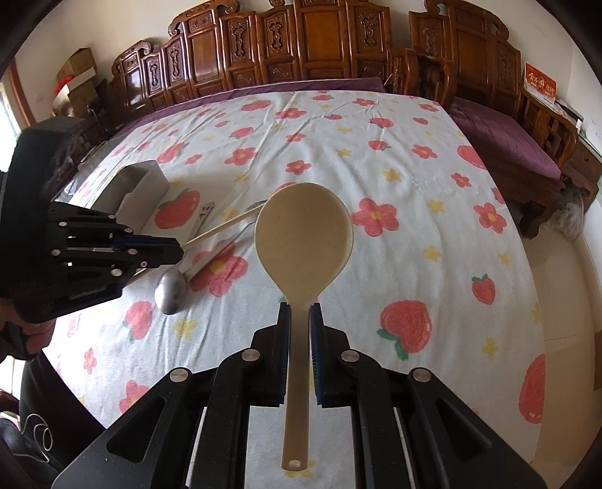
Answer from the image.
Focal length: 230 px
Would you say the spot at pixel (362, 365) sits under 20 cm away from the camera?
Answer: Yes.
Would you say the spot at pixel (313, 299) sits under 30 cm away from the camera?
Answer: Yes.
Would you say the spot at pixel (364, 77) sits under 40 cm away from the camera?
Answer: No.
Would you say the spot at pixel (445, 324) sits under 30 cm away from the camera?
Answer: Yes.
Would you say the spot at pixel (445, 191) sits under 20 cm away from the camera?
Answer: No.
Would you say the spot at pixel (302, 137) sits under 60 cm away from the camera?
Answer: Yes.
